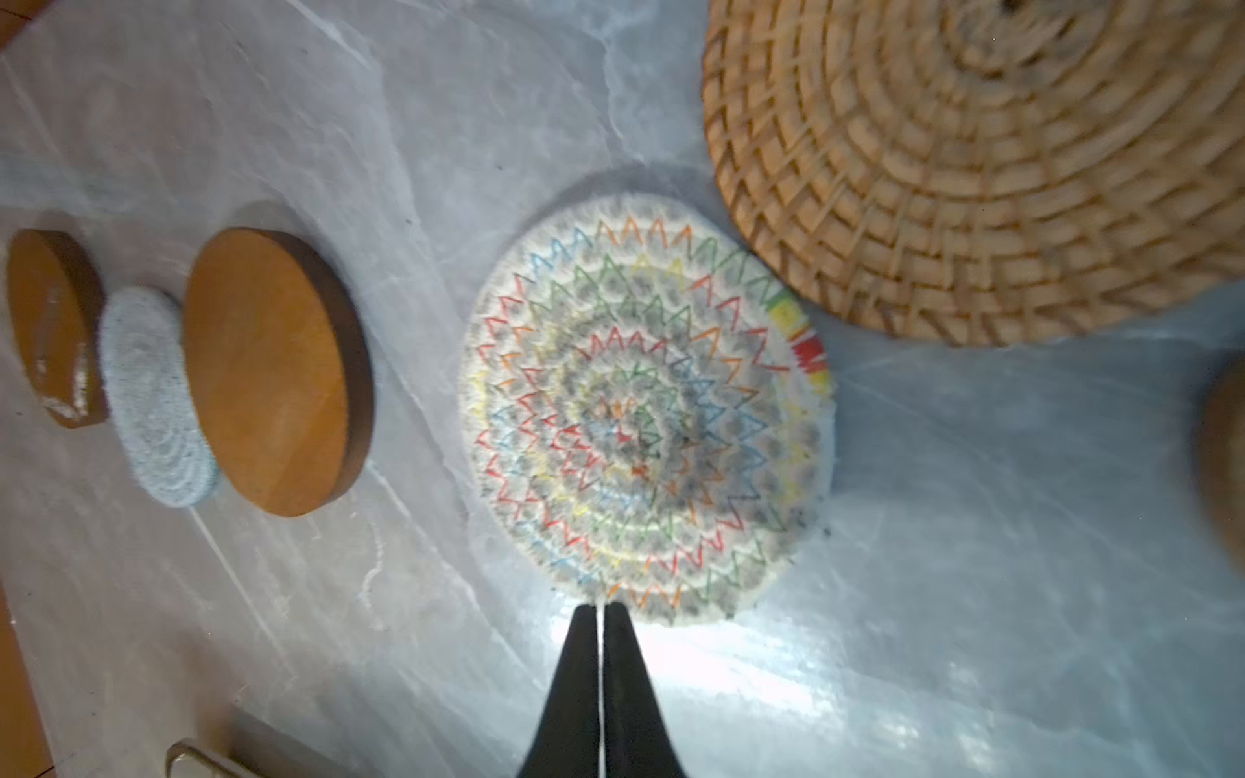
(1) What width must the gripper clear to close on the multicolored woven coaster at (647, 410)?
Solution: 0.101m
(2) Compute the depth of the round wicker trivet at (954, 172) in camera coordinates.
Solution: 0.081m
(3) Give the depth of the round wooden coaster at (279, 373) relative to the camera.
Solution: 0.167m
